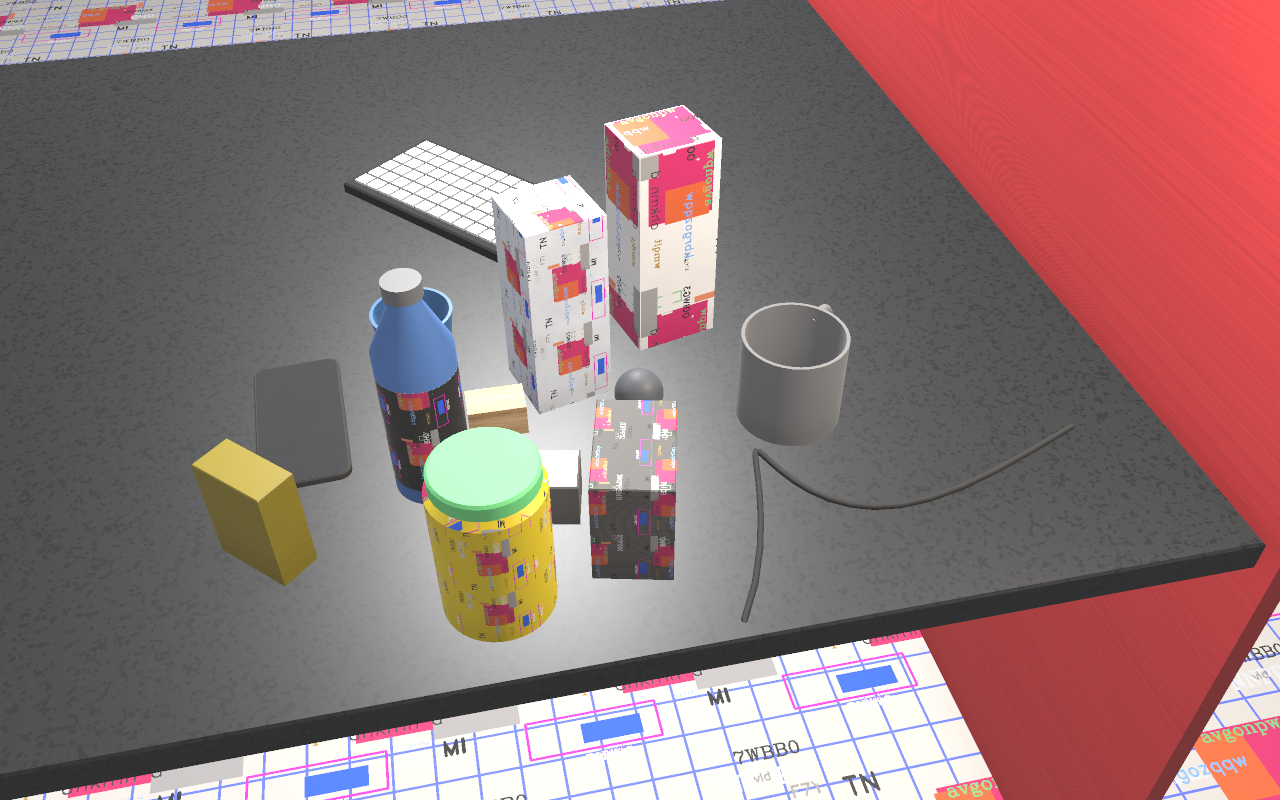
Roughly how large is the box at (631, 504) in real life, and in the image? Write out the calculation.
Real span: about 13.3 cm
Opposite edges: (630, 578), (633, 400)
Apparent span = sqrt((633 - 630)^2 + (578 - 400)^2) = 178 px
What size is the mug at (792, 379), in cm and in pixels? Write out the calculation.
Real span: about 12.4 cm
Opposite edges: (788, 445), (798, 303)
Apparent span = sqrt((798 - 788)^2 + (445 - 303)^2) = 142 px
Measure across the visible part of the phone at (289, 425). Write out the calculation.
Real span: about 7.6 cm
Opposite edges: (255, 430), (345, 419)
Apparent span = sqrt((345 - 255)^2 + (430 - 419)^2) = 91 px
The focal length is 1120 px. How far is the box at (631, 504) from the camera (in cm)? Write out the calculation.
Depth = focal length * real span / apparent span = 1120 * 13.3 / 178 = 83.7 cm
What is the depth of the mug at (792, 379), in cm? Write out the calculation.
Depth = focal length * real span / apparent span = 1120 * 12.4 / 142 = 97.8 cm
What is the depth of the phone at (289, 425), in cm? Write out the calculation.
Depth = focal length * real span / apparent span = 1120 * 7.6 / 91 = 93.5 cm
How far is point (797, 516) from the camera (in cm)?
89.0
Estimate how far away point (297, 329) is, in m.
1.07
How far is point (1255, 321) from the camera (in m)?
0.86
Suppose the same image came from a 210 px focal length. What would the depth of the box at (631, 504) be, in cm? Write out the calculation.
Depth = focal length * real span / apparent span = 210 * 13.3 / 178 = 15.7 cm
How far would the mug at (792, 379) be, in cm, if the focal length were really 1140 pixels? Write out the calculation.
Depth = focal length * real span / apparent span = 1140 * 12.4 / 142 = 99.5 cm
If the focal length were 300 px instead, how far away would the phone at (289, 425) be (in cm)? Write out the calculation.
Depth = focal length * real span / apparent span = 300 * 7.6 / 91 = 25.1 cm
